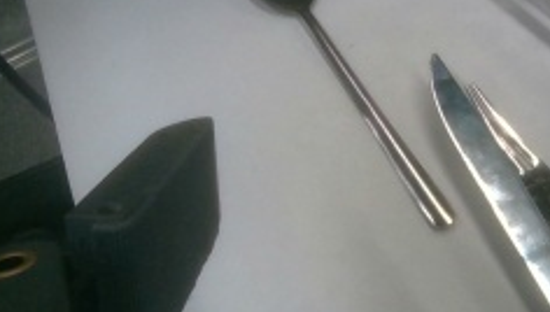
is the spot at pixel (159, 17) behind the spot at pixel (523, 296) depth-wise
yes
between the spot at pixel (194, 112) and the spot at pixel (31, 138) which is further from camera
the spot at pixel (31, 138)
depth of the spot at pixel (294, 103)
22.9 centimetres
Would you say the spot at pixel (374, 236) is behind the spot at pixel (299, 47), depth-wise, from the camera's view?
no
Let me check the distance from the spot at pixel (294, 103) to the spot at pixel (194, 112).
4.7 centimetres
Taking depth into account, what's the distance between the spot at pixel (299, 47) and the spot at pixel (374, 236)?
10.4 centimetres
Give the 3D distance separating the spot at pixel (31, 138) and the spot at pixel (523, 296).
113.9 centimetres
